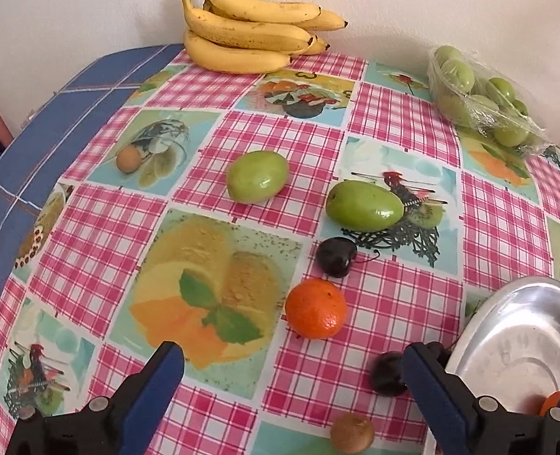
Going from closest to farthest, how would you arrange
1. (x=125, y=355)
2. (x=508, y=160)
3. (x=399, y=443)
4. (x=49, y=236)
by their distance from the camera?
(x=399, y=443)
(x=125, y=355)
(x=49, y=236)
(x=508, y=160)

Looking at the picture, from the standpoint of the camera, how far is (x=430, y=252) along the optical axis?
0.199 meters

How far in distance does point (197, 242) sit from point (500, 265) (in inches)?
10.00

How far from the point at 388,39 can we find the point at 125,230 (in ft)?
1.366

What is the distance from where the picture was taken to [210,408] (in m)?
0.146

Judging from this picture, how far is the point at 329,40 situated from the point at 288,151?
0.818 ft

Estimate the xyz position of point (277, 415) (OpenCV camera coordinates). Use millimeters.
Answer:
(-2, 112, 144)

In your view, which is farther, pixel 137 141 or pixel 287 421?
pixel 137 141

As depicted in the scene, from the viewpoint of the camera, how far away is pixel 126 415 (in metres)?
0.058

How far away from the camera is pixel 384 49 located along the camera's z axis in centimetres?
34.5

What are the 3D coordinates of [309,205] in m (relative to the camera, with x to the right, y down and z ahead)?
(0.023, -0.018, 0.223)

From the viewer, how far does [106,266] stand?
20.0 cm

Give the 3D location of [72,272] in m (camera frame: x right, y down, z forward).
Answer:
(-0.181, 0.032, 0.197)

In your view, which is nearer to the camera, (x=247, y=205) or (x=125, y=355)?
(x=125, y=355)

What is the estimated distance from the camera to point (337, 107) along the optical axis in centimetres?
28.7

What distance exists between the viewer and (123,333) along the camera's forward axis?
0.171 metres

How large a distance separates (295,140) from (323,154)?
0.100 ft

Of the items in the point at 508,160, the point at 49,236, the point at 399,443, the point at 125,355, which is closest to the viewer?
the point at 399,443

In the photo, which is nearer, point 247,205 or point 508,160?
point 247,205

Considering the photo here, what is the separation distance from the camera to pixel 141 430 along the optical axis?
0.062 metres

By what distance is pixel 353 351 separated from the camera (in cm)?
16.4

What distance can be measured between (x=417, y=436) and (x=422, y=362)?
0.336ft
